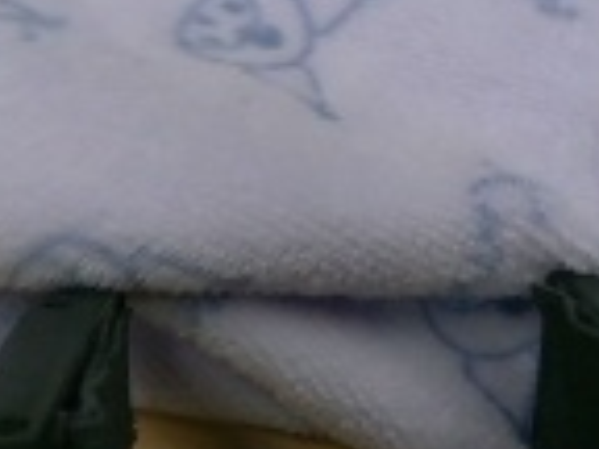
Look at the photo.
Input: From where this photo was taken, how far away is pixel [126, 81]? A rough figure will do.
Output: ~0.11 meters
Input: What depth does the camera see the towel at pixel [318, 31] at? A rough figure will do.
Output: ~0.12 meters
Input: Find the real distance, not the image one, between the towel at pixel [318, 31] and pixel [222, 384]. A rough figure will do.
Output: ~0.05 meters
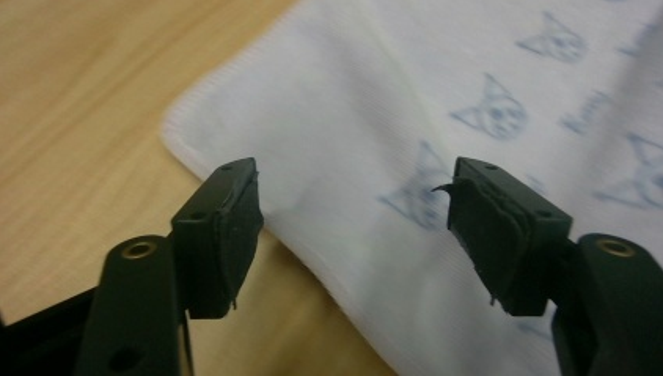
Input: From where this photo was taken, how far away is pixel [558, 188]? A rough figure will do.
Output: ~0.12 meters
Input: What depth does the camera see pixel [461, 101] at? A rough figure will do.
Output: ~0.14 meters
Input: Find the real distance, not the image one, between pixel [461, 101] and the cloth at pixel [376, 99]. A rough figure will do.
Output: ~0.04 meters
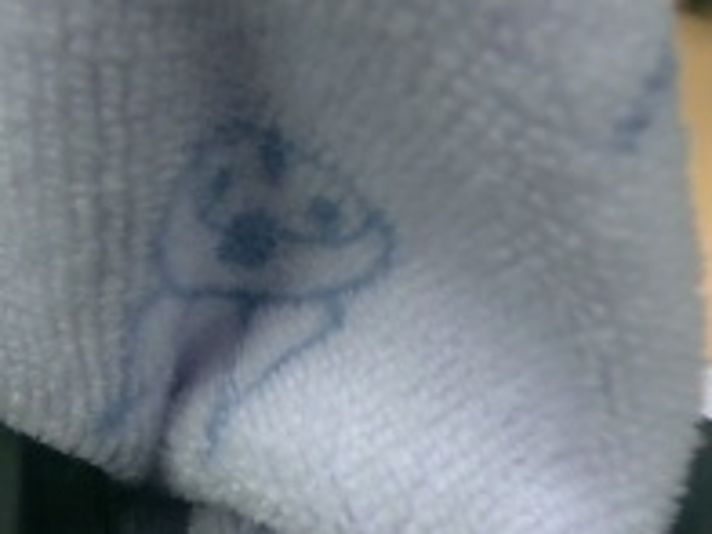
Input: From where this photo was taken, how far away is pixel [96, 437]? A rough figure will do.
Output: ~0.07 meters
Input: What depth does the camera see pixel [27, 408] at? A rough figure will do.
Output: ~0.07 meters
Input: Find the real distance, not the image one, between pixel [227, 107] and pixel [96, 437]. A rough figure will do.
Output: ~0.03 meters
